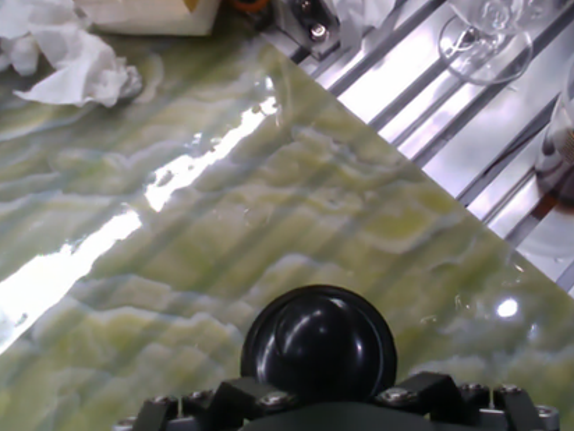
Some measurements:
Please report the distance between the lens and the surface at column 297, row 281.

388 millimetres.

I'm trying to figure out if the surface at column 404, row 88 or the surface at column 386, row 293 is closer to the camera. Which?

The surface at column 386, row 293.

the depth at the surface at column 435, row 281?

380 millimetres.

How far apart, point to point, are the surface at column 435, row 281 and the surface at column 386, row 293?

31 millimetres.

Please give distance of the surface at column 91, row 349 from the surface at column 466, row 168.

259 millimetres.

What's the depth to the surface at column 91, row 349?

384 millimetres.

